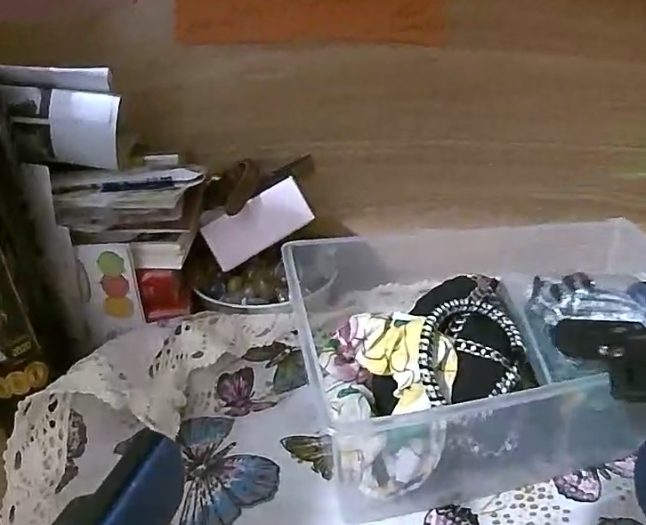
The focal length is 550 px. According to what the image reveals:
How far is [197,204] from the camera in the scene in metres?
0.344

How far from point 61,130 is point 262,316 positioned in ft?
0.553

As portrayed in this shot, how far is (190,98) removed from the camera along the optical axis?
392mm

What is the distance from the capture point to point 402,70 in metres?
0.403

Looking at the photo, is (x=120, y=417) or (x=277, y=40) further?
(x=277, y=40)

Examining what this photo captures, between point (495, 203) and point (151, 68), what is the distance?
0.307 meters

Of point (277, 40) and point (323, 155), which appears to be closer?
point (277, 40)

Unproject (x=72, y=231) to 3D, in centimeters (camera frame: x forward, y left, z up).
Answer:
(29.3, 14.6, 1.8)

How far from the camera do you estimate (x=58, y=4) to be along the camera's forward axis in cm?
34.3

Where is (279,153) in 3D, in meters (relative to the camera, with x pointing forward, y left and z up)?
(0.420, 0.035, 0.084)

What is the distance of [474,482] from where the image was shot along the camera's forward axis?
237 millimetres

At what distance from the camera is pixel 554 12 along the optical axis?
392 mm

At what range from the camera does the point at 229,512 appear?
0.785 ft

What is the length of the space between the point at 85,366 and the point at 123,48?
0.773 feet

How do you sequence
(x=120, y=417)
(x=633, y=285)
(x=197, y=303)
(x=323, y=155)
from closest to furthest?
(x=633, y=285) < (x=120, y=417) < (x=197, y=303) < (x=323, y=155)

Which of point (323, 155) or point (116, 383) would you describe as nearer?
point (116, 383)

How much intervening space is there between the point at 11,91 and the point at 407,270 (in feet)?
0.878

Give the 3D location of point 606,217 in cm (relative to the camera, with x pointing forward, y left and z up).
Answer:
(48.0, -27.3, 4.6)

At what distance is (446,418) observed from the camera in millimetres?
206

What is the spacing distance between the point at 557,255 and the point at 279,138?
0.228m

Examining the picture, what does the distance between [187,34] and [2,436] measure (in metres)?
0.302

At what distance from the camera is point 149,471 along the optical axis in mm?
96

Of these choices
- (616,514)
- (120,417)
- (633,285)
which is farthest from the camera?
(120,417)
